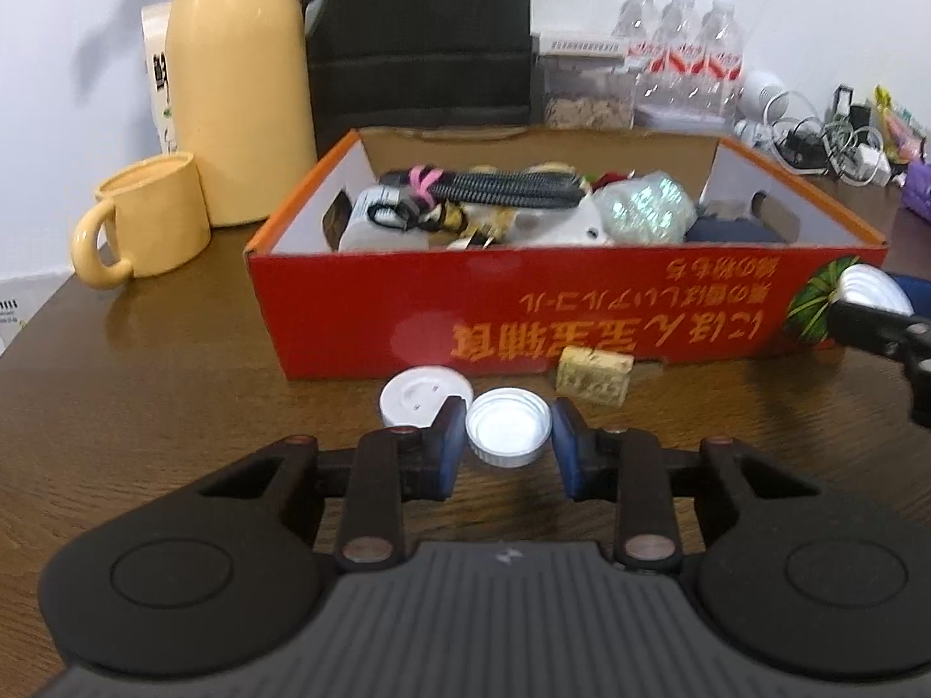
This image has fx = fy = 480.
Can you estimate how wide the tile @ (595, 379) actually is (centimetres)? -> 3.3
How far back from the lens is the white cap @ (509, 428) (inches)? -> 5.8
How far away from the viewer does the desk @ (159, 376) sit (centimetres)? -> 21.6
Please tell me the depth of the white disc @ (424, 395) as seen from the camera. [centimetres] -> 20.2
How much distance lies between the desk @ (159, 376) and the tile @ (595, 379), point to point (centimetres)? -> 23.5
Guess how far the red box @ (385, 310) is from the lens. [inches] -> 7.8
